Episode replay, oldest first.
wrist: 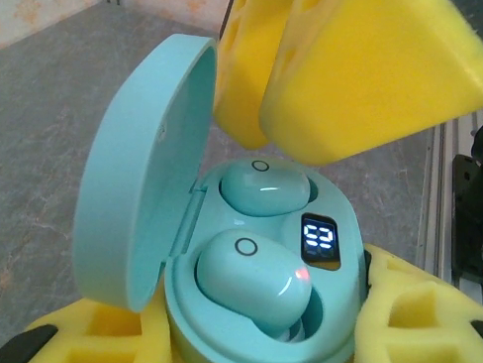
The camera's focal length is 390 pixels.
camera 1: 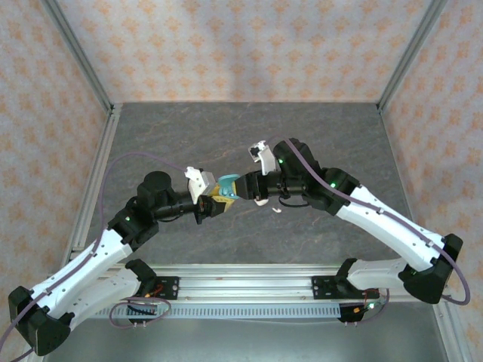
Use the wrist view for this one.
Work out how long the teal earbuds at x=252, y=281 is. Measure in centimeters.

2 centimeters

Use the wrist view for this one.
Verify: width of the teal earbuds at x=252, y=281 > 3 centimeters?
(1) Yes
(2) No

2

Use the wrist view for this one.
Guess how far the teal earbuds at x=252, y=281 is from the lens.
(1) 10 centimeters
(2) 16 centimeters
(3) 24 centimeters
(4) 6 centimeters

4

